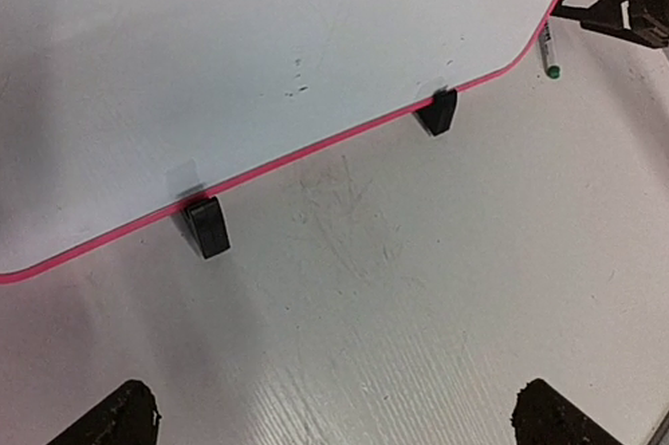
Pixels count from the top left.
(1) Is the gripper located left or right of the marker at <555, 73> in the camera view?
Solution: left
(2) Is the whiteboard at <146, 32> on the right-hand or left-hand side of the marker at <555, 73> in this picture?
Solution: left
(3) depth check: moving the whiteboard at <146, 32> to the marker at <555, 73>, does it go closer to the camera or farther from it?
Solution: farther
